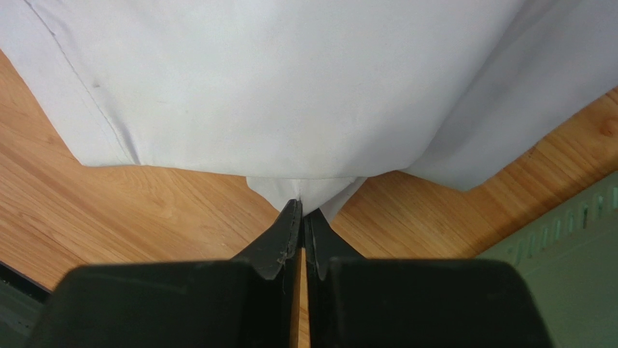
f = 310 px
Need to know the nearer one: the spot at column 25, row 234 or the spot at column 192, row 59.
the spot at column 192, row 59
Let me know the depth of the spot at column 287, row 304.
6.3 cm
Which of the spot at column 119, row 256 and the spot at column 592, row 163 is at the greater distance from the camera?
the spot at column 119, row 256
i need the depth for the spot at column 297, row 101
13.8 cm
